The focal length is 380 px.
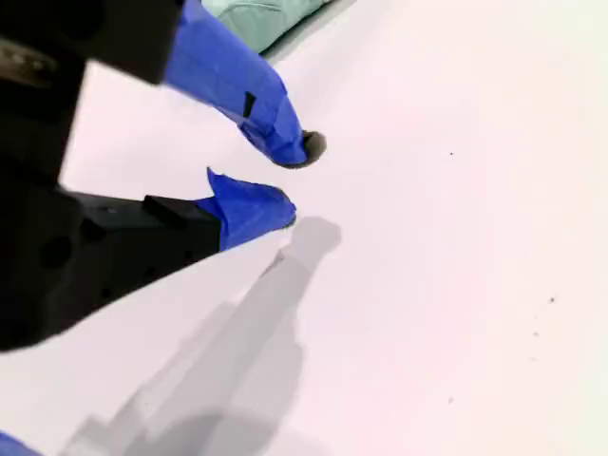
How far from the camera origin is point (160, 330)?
144 mm

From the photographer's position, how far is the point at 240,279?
142 mm

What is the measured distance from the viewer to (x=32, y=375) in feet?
0.51

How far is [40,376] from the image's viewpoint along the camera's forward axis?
155 mm

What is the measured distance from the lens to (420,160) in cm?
14.1
